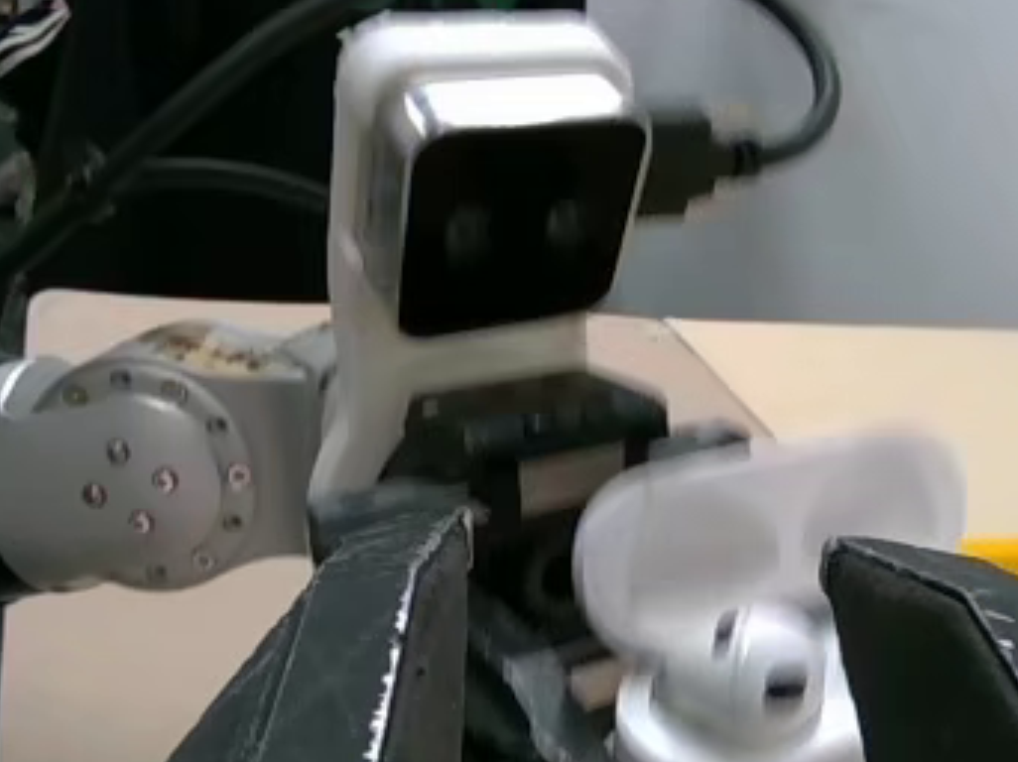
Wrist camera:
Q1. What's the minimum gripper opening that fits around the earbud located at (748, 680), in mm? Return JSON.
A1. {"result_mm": 16}

